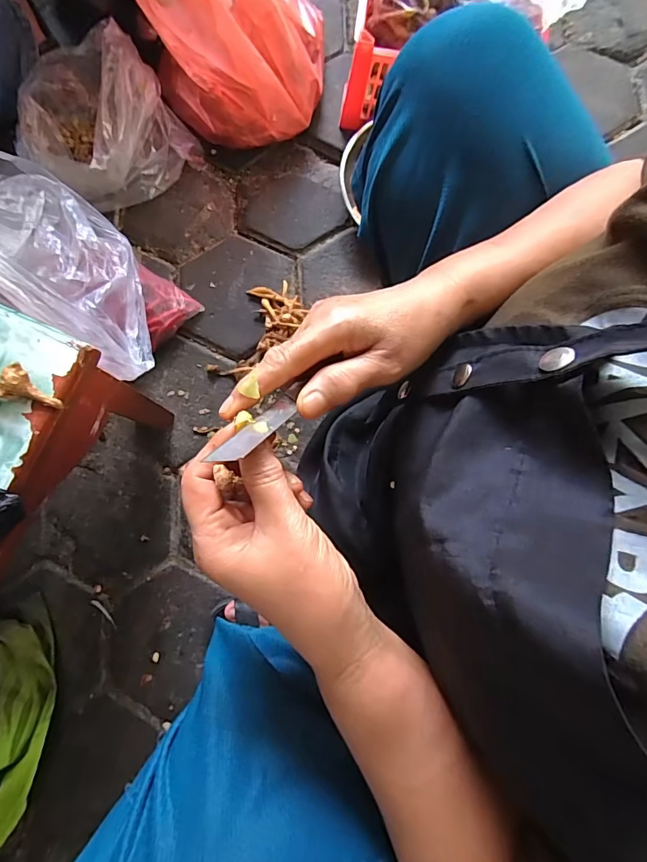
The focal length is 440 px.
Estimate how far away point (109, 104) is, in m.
0.66
